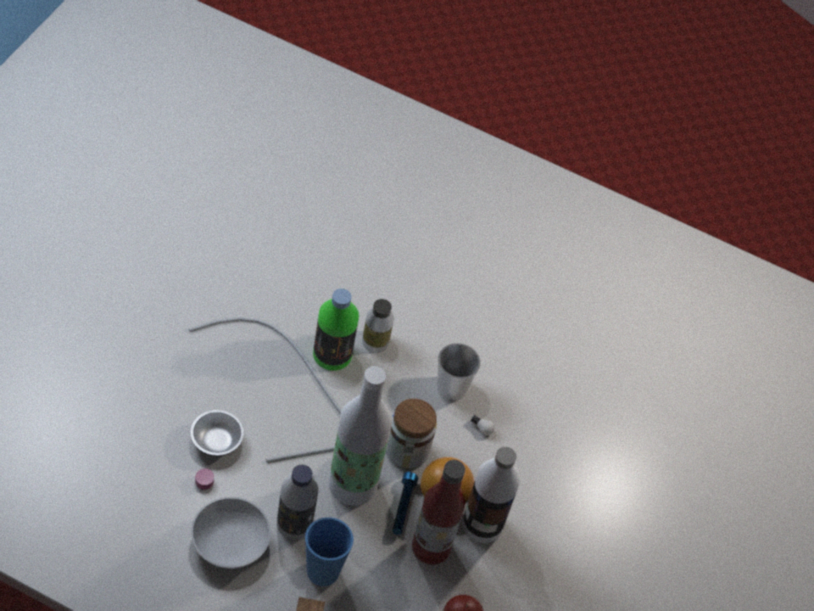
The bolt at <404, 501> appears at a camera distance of 2.47 m.
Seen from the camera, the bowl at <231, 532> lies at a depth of 2.42 m.
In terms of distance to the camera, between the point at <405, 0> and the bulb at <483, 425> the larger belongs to the point at <405, 0>.
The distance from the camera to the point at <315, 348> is 2.61 m.
